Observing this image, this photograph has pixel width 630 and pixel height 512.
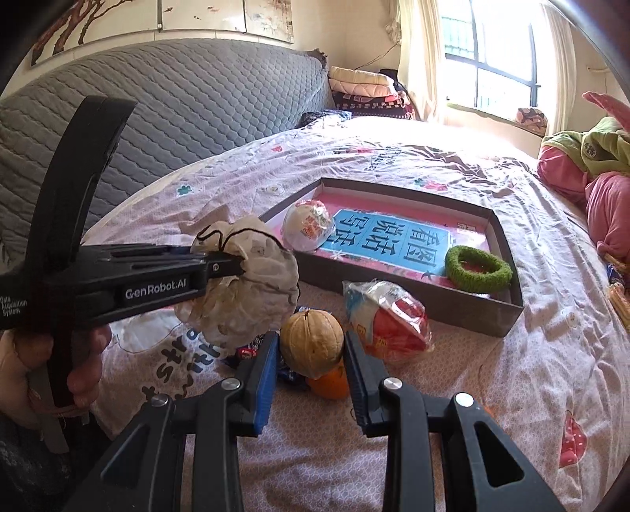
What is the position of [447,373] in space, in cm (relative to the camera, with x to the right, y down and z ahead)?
(10.3, 7.5, 15.3)

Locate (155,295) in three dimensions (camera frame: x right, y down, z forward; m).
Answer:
(-0.067, 0.008, 0.087)

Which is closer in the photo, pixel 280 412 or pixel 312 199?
pixel 280 412

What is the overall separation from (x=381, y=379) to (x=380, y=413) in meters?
0.014

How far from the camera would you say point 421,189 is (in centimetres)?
42.1

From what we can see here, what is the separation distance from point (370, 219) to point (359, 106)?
5.795 feet

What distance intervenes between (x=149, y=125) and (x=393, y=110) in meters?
1.714

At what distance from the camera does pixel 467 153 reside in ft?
2.025

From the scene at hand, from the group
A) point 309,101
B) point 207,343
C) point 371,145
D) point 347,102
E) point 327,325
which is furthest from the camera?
point 347,102

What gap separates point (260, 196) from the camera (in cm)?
40.7

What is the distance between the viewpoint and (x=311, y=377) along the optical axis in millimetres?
112

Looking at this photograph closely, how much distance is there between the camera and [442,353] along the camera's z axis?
167mm

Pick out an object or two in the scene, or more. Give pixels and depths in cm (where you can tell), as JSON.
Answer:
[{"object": "pink-blue book", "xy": [386, 240], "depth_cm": 28.4}, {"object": "wrapped white ball", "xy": [308, 230], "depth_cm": 25.1}, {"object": "orange", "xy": [328, 383], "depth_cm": 14.7}, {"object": "green fuzzy ring", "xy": [478, 269]}]

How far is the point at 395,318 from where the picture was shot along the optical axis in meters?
0.139

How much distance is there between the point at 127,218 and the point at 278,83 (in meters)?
1.113

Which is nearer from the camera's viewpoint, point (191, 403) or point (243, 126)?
point (191, 403)

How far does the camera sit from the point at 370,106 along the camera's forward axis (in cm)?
151.4

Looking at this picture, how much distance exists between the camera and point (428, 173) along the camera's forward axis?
480mm
